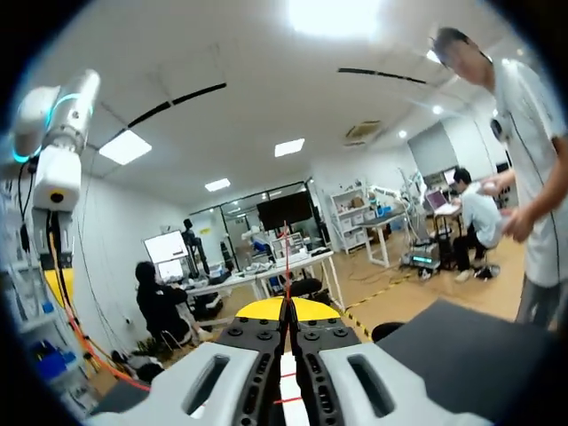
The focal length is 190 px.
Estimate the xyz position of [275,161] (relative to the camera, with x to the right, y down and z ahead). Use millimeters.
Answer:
(-306, -1303, 4221)

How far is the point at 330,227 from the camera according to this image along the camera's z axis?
5.014 meters

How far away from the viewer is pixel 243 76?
1433 mm

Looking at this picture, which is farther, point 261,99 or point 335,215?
point 335,215

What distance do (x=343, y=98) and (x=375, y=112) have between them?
1060 millimetres

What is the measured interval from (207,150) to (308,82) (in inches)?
73.47

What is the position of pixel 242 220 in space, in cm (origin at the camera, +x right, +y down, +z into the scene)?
(-128.4, 9.7, 512.6)

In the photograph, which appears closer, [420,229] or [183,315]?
[183,315]

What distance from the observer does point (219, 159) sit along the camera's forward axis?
10.505 ft

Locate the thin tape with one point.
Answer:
[286,257]

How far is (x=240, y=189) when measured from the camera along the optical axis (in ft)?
18.004

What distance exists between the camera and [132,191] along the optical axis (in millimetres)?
2744

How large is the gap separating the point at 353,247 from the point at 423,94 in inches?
153.28

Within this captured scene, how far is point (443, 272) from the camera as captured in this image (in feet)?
5.543

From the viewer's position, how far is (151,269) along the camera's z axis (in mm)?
1248

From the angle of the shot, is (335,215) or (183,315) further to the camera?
(335,215)

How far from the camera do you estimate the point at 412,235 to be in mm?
3486

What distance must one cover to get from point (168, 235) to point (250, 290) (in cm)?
228.1
